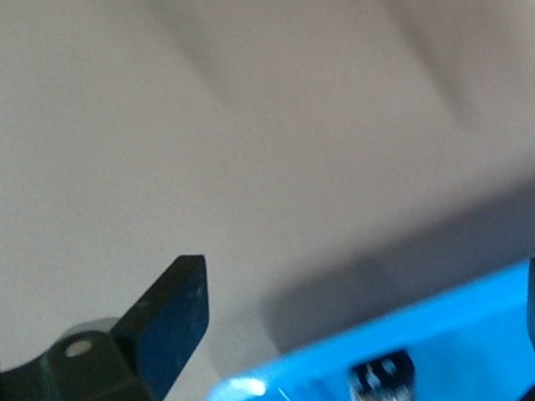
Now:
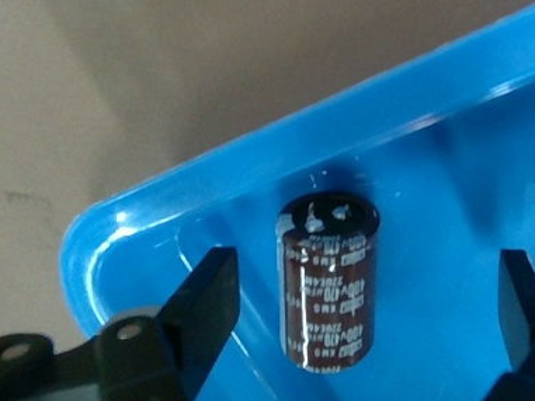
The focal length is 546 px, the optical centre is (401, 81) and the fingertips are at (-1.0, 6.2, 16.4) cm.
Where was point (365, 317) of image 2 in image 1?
out of view
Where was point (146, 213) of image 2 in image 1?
[264, 383]
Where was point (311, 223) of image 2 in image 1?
[370, 379]
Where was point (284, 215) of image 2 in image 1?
[352, 373]
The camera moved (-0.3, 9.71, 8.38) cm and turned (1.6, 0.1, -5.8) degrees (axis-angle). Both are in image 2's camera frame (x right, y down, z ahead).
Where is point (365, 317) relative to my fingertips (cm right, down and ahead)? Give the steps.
Match in image 1: out of view, so can't triangulate
Estimated depth ≈ 16.1 cm
Right of the camera = (x − centre x) × depth ÷ focal length = (365 − 401) × 16.1 ÷ 546 = -1.1 cm
Down from the camera = (y − centre y) × depth ÷ focal length = (317 − 81) × 16.1 ÷ 546 = 7.0 cm
From the fingertips = (right, down, depth) − fingertips = (-1.1, 7.0, 16.1) − (-1.0, 6.2, 16.4) = (-0.1, 0.8, -0.3) cm
Would closing now pinch that exact spot? yes
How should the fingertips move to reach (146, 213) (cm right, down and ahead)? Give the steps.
Match in image 1: (264, 383)
Lens distortion: small
Corrected for the turn = (264, 383) rotated by (-1.6, -0.1, 5.8) degrees = (230, 388)
Disparity in y = 388 − 213 = 175 px
Pixels from centre = 388 − 81 = 307 px
Depth = (focal length × move down − pixels from centre × move ahead) ÷ disparity = (546 × 9.71 − 307 × 8.38) ÷ 175 = (5301.66 − 2572.66) ÷ 175 = 2729 ÷ 175 = 15.6 cm
Right of the camera = (x − centre x) × depth ÷ focal length = (146 − 401) × 15.6 ÷ 546 = -7.3 cm
Down from the camera = (y − centre y) × depth ÷ focal length = (213 − 81) × 15.6 ÷ 546 = 3.8 cm
From the fingertips = (right, down, depth) − fingertips = (-7.3, 3.8, 15.6) − (-1.0, 6.2, 16.4) = (-6.3, -2.4, -0.8) cm
Would closing now pinch that exact spot? no
